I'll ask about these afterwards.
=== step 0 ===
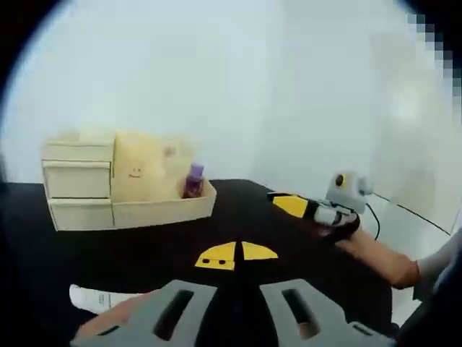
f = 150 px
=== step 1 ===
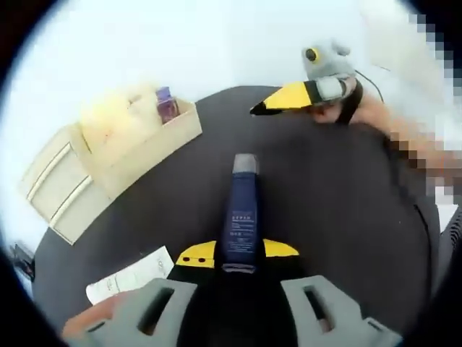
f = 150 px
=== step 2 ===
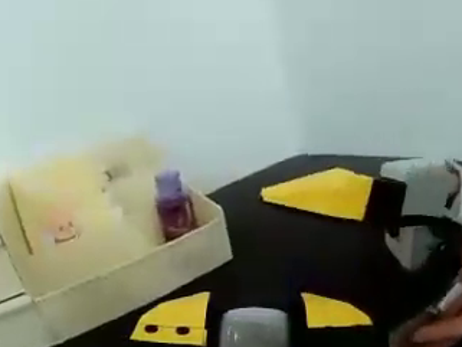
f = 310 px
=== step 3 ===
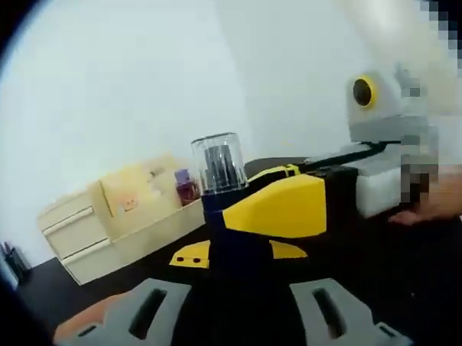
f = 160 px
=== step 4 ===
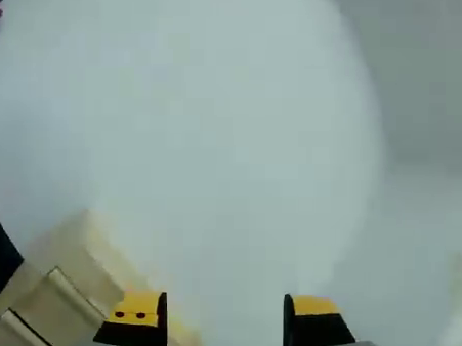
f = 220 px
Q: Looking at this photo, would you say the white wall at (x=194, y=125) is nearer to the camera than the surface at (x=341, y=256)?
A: yes
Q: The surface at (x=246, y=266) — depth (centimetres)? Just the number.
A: 48.1
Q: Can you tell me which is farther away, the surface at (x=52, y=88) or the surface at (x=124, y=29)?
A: surface at (x=124, y=29)
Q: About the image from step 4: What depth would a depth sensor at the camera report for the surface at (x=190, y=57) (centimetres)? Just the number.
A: 39.5
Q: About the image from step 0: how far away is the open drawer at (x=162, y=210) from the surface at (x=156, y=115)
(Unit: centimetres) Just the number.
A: 27.1
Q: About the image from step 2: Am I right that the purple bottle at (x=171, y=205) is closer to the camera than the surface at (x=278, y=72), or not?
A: yes
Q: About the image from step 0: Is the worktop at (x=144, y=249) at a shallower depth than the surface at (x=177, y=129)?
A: yes
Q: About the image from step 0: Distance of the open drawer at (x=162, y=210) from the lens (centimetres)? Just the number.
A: 24.4
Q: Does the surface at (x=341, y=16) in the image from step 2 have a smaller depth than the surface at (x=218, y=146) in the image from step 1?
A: no
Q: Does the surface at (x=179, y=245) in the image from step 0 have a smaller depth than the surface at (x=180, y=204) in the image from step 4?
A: yes
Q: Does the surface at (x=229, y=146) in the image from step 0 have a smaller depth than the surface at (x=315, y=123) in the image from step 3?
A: no
